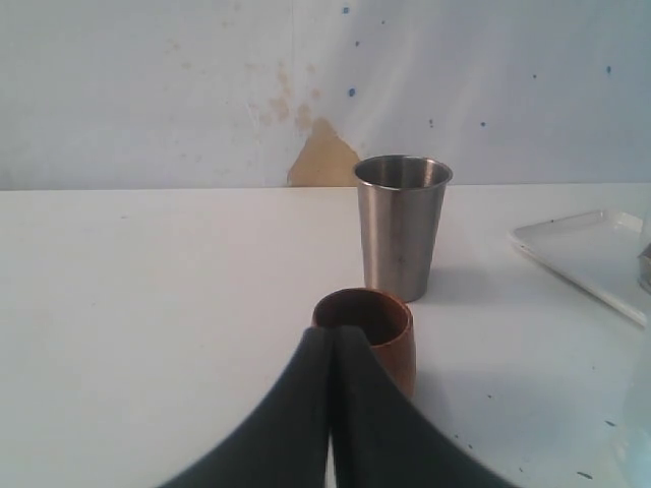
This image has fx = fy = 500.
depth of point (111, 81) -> 26.9 inches
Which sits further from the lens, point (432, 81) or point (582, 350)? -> point (432, 81)
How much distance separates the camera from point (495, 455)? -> 12.8 inches
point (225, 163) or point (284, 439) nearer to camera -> point (284, 439)
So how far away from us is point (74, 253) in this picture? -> 22.5 inches
